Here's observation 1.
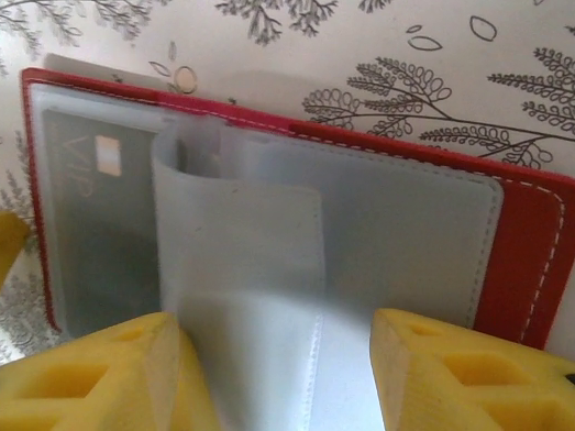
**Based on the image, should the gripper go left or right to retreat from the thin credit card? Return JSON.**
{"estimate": "right"}

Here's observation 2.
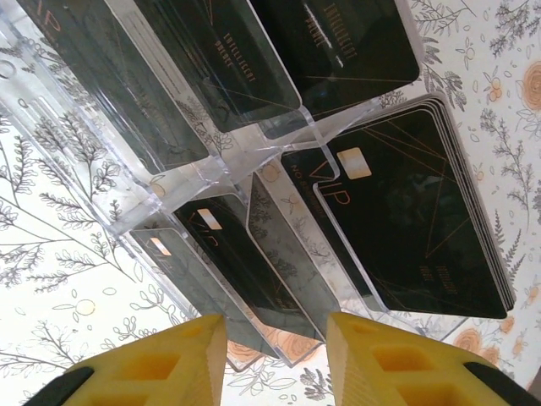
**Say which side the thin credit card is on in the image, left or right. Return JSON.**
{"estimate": "right"}

